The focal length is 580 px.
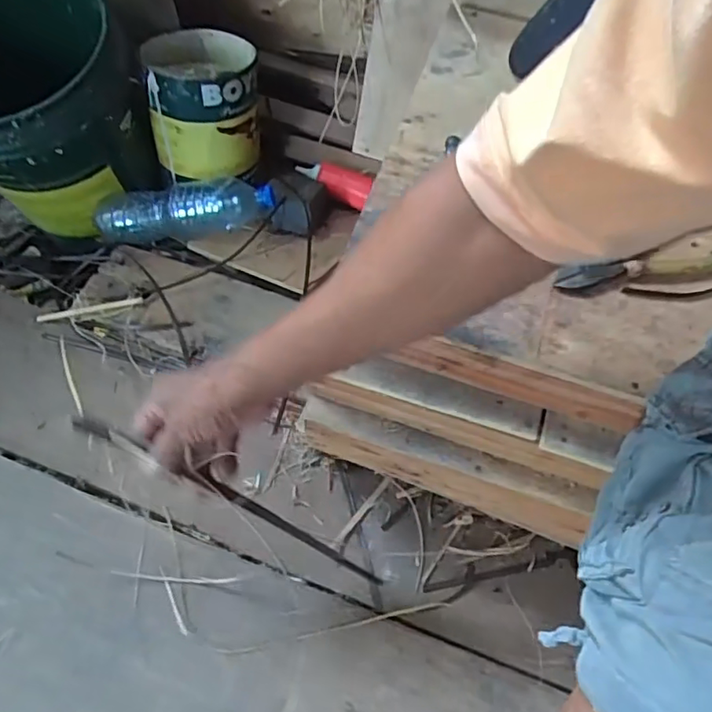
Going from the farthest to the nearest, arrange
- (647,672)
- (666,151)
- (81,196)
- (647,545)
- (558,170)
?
(81,196) > (647,545) > (647,672) > (558,170) > (666,151)

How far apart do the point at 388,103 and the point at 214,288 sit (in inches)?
13.65

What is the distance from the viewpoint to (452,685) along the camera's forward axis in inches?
23.30

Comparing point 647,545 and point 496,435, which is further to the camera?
point 496,435

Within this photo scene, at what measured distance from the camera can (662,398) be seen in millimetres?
382

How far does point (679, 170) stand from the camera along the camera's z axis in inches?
8.00

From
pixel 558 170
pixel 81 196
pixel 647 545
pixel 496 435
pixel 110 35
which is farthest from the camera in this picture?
pixel 81 196

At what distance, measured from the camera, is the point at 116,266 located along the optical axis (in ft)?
2.754

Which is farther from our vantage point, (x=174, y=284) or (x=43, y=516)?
(x=174, y=284)

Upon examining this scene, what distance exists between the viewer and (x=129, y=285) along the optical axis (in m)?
0.827

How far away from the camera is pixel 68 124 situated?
766mm

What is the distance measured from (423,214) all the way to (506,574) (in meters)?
0.509

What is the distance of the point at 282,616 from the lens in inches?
24.30

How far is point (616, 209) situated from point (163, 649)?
0.595 m

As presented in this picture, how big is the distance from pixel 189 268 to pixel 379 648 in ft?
1.867

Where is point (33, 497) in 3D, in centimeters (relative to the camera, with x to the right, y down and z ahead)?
(-37.5, 16.4, 67.1)

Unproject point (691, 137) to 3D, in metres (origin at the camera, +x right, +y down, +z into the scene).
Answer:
(0.112, -0.073, 0.193)

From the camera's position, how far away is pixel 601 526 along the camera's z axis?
1.386 ft

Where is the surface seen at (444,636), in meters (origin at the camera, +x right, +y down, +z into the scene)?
(0.096, 0.306, 0.623)

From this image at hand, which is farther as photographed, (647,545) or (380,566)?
(380,566)

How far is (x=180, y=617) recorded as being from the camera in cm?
61.0

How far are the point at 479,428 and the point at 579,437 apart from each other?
80 mm

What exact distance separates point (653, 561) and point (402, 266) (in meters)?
0.227
